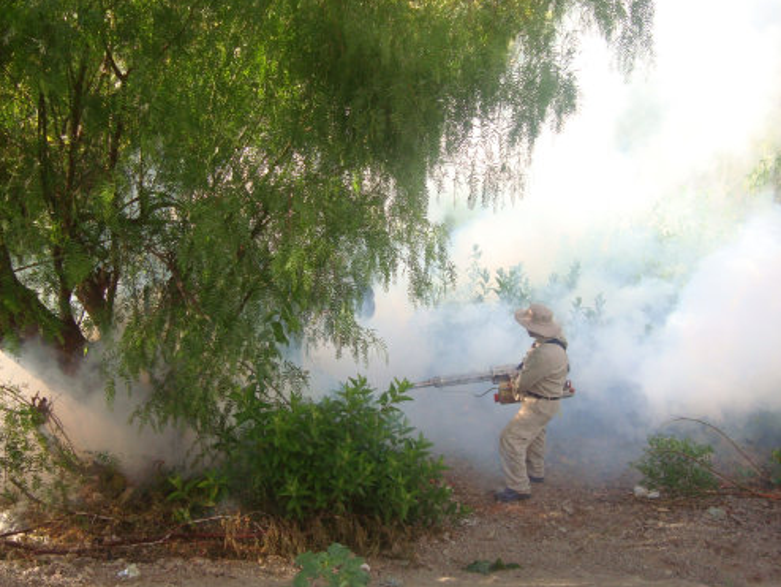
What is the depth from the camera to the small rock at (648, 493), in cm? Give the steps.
Edge pixels: (633, 490), (660, 496)
Actual size across the view ≈ 20.5 cm
Apparent size = √((660 − 633)² + (496 − 490)²) = 28 px
Focal length ≈ 780 px
Depth = focal length × actual size / apparent size = 780 × 20.5 / 28 = 571.1 cm
